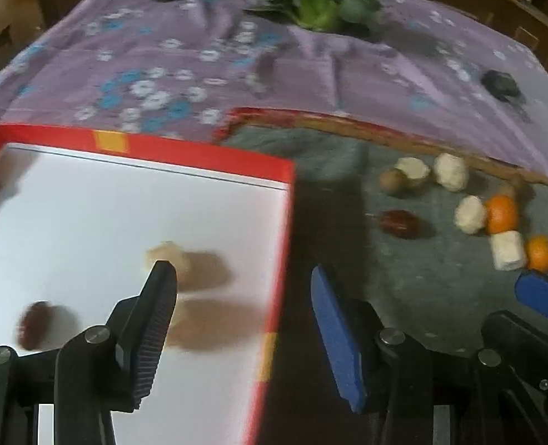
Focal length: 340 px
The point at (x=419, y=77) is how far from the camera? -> ~0.36 metres.
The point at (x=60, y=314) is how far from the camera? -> ~0.17 metres.
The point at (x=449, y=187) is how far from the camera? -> ~0.26 metres.
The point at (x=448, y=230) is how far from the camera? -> ~0.25 metres.
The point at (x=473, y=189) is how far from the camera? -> ~0.27 metres.
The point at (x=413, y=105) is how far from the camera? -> ~0.32 metres.
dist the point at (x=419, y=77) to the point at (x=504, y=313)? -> ~0.33 metres.
